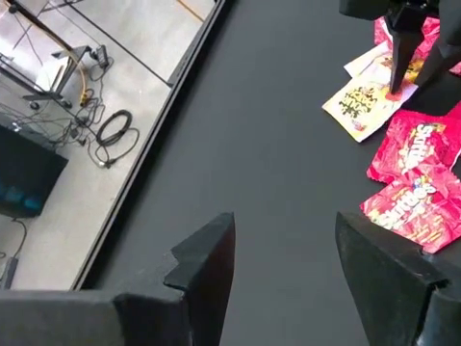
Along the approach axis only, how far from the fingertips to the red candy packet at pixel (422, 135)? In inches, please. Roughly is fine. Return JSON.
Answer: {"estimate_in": 8}
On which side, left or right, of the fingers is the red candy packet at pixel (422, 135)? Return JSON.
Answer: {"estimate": "right"}
